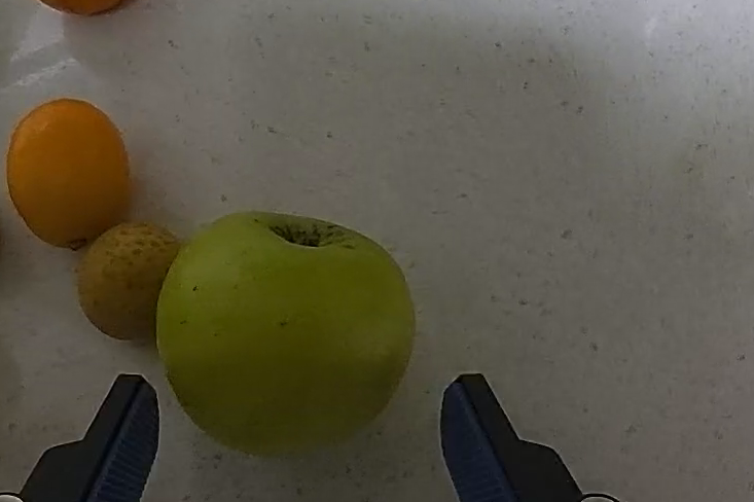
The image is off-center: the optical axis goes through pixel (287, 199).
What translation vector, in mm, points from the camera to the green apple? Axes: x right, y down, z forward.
(-2, 19, 104)

